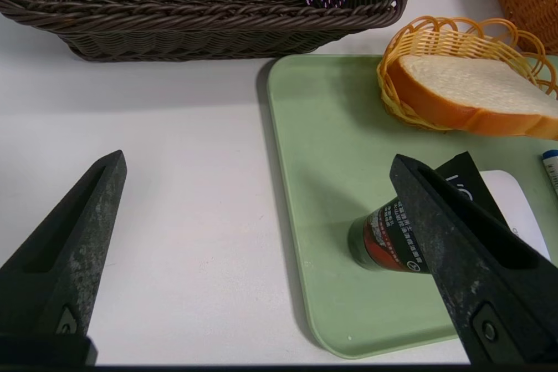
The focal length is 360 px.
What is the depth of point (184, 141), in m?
0.31
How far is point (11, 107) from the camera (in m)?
0.29
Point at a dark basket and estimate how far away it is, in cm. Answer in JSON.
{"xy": [125, 16], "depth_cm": 22.3}
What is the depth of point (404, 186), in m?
0.12
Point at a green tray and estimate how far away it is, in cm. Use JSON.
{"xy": [376, 311], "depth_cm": 29.5}
